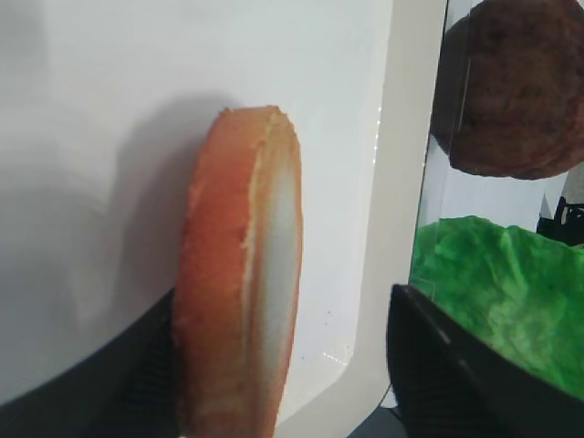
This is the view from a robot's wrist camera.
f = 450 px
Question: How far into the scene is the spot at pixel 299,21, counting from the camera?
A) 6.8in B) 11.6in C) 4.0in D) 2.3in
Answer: A) 6.8in

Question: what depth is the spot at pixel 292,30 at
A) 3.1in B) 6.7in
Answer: B) 6.7in

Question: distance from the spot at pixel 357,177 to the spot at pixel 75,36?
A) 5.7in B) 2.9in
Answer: A) 5.7in

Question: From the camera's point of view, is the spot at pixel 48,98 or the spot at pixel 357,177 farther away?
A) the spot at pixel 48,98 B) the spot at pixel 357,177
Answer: B) the spot at pixel 357,177

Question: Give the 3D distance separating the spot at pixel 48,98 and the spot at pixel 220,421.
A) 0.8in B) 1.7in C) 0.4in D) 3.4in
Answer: D) 3.4in

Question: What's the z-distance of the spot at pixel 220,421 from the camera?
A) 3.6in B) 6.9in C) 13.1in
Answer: A) 3.6in

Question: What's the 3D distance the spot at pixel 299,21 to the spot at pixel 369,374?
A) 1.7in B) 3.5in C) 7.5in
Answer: C) 7.5in

